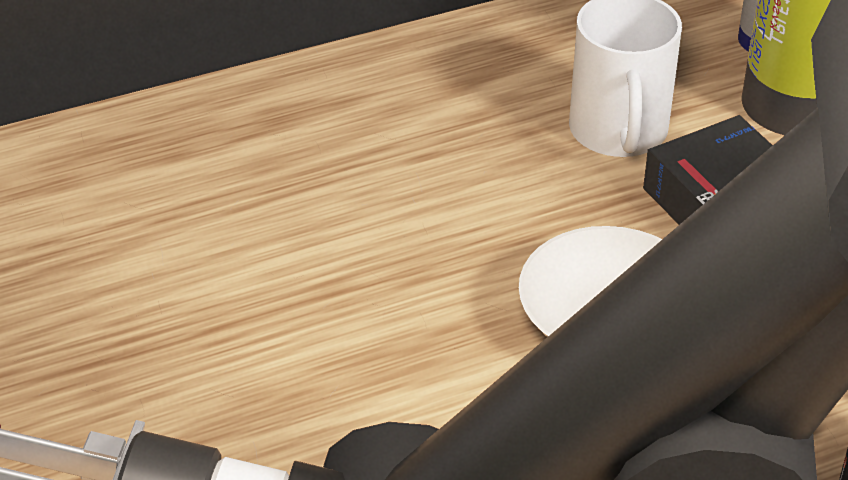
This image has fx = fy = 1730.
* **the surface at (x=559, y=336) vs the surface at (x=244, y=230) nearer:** the surface at (x=559, y=336)
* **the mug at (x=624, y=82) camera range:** 130 centimetres
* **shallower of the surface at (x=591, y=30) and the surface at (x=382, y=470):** the surface at (x=382, y=470)
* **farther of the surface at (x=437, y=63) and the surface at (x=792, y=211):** the surface at (x=437, y=63)
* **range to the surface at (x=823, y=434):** 114 centimetres
